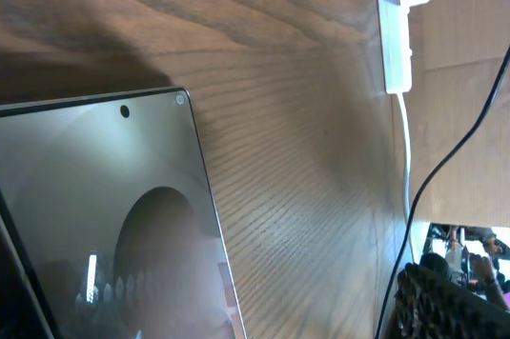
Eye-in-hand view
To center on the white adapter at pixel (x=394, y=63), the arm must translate right.
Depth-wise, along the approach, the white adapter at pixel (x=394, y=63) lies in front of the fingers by 344 mm.
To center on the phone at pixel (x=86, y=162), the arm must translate left.
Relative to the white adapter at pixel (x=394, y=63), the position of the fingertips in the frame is lower.
